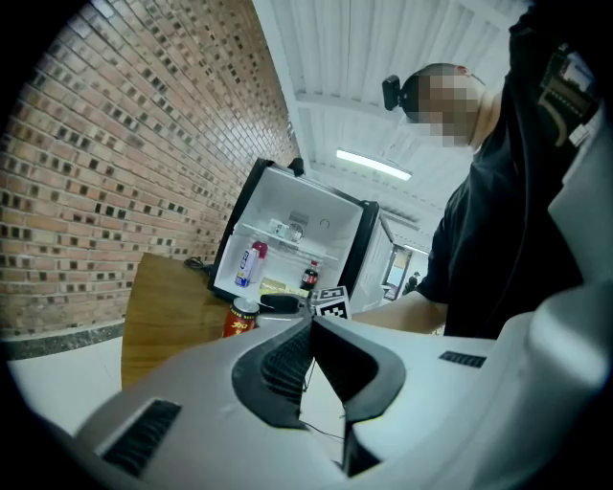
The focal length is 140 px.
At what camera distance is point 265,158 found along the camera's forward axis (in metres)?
1.487

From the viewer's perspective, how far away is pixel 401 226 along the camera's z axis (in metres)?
4.010

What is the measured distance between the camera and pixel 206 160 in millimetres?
839

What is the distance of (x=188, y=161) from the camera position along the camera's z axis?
711 millimetres

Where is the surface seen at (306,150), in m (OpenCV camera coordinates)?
(-0.048, -1.667, 2.355)

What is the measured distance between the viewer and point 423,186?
2287mm

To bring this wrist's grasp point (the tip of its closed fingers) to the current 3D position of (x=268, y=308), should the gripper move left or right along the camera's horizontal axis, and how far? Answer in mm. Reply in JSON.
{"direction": "left", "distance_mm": 100}

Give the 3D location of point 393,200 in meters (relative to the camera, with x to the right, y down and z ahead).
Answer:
(2.076, -1.040, 3.188)

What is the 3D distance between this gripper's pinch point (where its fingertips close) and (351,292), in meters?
0.387

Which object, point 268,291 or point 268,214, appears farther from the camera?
point 268,214

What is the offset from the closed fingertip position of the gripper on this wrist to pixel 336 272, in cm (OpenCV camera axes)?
(9.4, 5.5, 40.7)

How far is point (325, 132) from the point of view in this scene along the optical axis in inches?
83.58

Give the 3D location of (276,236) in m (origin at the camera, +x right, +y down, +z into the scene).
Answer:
(-0.112, -0.020, 0.492)

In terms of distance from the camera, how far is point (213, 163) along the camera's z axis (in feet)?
2.970

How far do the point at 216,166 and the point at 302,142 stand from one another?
5.405 ft

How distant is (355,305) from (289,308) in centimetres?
26.5

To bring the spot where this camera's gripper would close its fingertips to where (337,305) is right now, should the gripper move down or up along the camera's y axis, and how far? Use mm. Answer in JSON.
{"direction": "down", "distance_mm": 68}

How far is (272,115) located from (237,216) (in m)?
1.516

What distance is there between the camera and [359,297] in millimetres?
466

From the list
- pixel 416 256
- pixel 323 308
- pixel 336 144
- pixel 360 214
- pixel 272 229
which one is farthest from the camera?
pixel 416 256

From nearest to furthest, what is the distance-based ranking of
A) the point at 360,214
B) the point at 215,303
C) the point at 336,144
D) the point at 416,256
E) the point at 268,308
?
the point at 268,308
the point at 215,303
the point at 360,214
the point at 336,144
the point at 416,256

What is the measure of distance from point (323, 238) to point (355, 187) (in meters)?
3.103

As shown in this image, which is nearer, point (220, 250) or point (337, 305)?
point (337, 305)

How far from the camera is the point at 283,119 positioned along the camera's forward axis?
4.652ft

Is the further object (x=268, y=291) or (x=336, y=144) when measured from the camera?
(x=336, y=144)

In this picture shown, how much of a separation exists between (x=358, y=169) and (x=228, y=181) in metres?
2.644

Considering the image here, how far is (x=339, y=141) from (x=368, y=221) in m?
2.467
